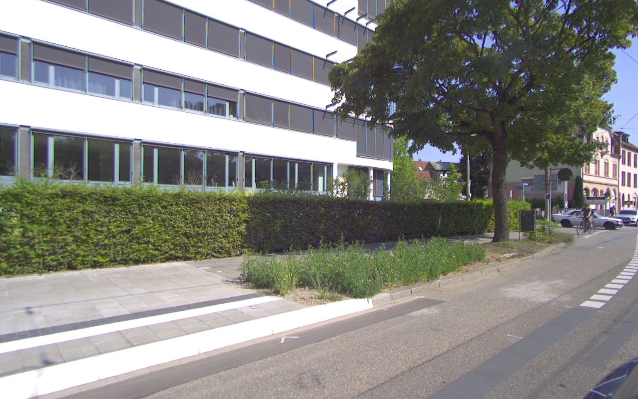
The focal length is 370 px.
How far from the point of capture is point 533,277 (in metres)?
8.44

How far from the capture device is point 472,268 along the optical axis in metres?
9.03

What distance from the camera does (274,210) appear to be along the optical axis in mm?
10909

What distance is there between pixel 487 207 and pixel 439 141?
10.5 metres

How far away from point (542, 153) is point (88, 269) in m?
17.5

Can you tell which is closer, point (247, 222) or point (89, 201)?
point (89, 201)

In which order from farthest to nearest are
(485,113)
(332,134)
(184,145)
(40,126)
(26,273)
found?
(332,134)
(184,145)
(40,126)
(485,113)
(26,273)

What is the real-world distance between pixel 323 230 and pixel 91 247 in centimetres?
681

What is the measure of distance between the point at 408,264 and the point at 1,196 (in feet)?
26.5

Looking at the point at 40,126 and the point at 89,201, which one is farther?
the point at 40,126

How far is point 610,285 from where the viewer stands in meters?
7.45

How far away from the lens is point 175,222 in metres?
8.92

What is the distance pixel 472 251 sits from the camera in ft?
33.7

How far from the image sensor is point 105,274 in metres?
7.15

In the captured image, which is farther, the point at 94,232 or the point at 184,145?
the point at 184,145

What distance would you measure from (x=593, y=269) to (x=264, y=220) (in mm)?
8469

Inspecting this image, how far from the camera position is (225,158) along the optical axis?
22.2 m

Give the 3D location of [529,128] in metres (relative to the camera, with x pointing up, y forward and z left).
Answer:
(2.60, 14.60, -7.97)

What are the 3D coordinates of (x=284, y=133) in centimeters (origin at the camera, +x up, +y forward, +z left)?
(358, 2111, 196)

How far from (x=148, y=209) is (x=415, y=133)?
7.83 meters

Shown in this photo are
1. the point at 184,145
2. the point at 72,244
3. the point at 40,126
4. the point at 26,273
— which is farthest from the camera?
the point at 184,145

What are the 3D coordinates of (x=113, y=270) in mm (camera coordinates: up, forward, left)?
(-1433, 7605, 4303)

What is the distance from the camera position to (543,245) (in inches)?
556
